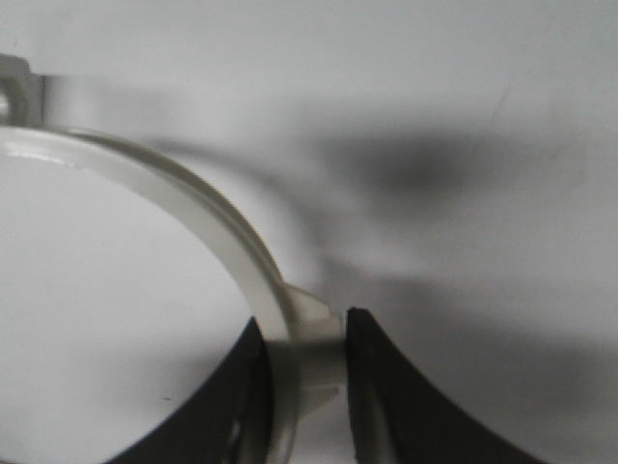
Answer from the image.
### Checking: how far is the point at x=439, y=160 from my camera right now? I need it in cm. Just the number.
15.0

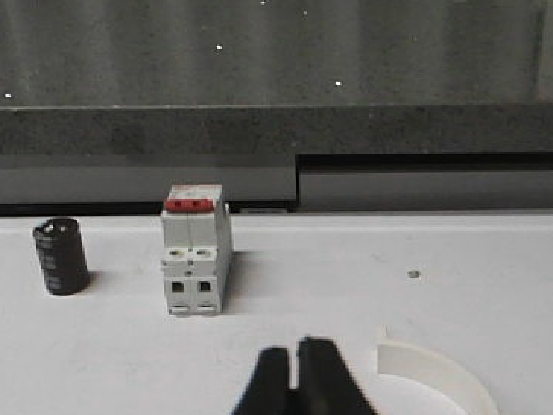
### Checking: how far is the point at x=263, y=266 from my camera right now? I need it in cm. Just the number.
54.1

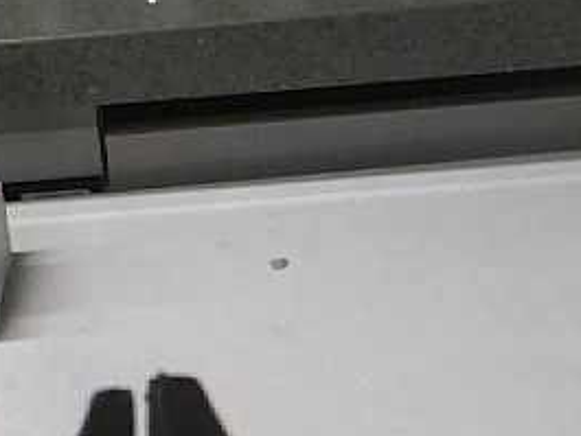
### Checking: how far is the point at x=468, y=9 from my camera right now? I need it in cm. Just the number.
54.9

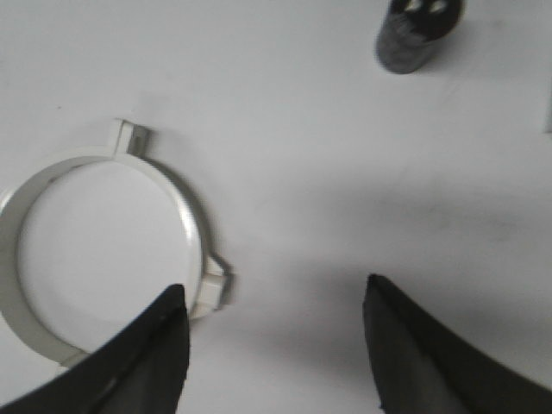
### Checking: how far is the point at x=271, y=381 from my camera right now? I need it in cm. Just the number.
22.4

